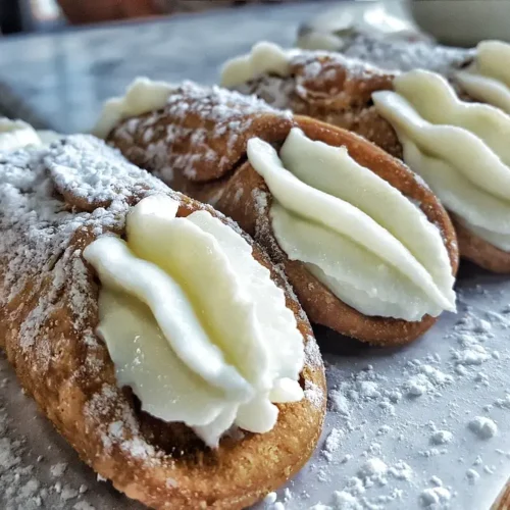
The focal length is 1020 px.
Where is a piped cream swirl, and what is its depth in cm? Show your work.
Location: (196, 322)
Edges: (129, 214), (267, 430)
Apparent size = √((267 − 129)² + (430 − 214)²) = 256 px
True size ≈ 5.1 cm
Depth = focal length × true size / apparent size = 1020 × 5.1 / 256 = 20.3 cm
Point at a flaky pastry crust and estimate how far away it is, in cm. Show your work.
Location: (249, 192)
Edges: (151, 112), (432, 317)
Apparent size = √((432 − 151)² + (317 − 112)²) = 348 px
True size ≈ 8.7 cm
Depth = focal length × true size / apparent size = 1020 × 8.7 / 348 = 25.5 cm
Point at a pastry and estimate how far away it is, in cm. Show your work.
Location: (301, 207)
Edges: (130, 91), (454, 302)
Apparent size = √((454 − 130)² + (302 − 91)²) = 387 px
True size ≈ 9.2 cm
Depth = focal length × true size / apparent size = 1020 × 9.2 / 387 = 24.2 cm
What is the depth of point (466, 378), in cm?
23.2
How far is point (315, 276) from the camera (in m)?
0.238
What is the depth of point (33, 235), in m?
0.228
